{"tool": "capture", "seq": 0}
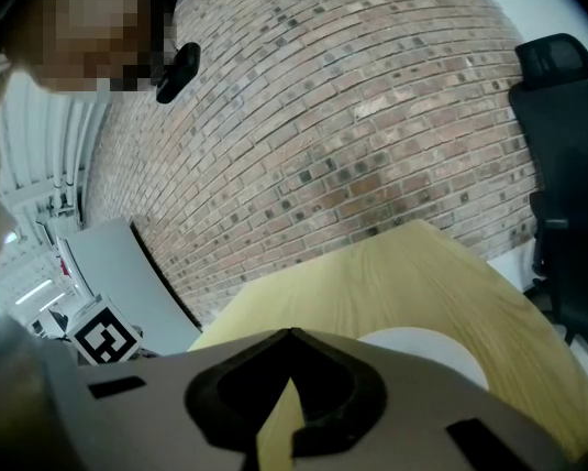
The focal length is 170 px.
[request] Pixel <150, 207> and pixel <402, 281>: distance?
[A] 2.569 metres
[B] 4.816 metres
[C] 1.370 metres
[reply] [C] 1.370 metres
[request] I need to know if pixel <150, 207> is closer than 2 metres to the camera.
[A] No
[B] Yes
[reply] [B] Yes
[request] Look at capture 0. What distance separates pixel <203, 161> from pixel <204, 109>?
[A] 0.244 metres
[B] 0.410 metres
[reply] [A] 0.244 metres
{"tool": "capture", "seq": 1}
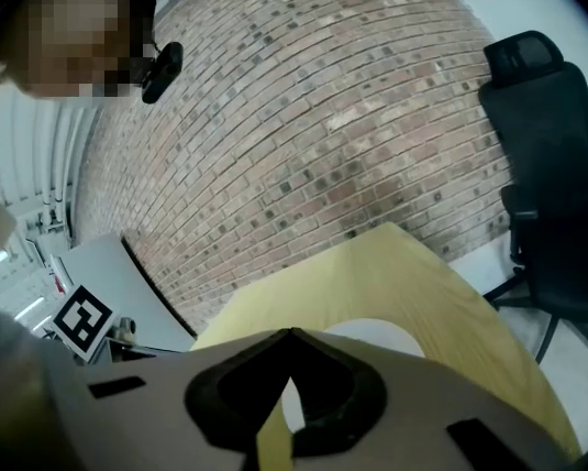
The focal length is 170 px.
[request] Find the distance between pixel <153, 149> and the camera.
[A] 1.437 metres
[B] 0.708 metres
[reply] [B] 0.708 metres
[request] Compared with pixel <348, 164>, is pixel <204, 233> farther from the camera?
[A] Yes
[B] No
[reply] [A] Yes
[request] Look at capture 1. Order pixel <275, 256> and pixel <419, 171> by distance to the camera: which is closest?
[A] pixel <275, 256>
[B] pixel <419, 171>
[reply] [B] pixel <419, 171>
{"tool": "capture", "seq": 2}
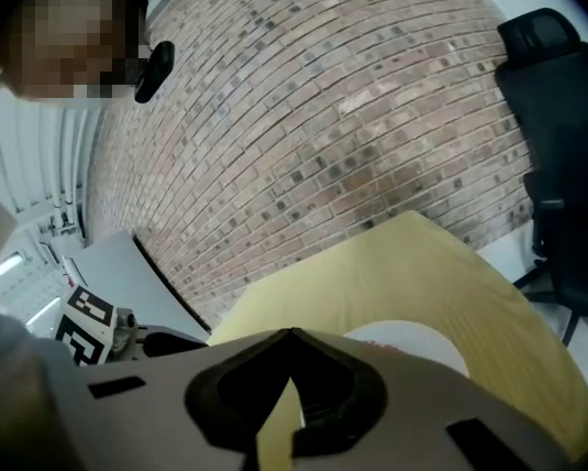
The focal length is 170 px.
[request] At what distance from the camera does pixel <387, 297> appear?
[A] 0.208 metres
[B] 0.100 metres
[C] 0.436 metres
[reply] [A] 0.208 metres
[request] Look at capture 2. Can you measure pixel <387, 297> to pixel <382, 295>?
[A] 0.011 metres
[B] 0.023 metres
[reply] [A] 0.011 metres
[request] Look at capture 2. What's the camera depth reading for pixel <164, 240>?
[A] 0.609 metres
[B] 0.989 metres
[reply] [B] 0.989 metres
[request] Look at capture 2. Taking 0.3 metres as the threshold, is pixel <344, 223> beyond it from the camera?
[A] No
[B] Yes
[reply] [B] Yes
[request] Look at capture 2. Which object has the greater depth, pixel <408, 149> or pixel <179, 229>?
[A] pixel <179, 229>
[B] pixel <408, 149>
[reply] [A] pixel <179, 229>
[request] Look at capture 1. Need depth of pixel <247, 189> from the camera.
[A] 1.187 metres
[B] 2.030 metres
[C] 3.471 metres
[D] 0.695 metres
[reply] [D] 0.695 metres
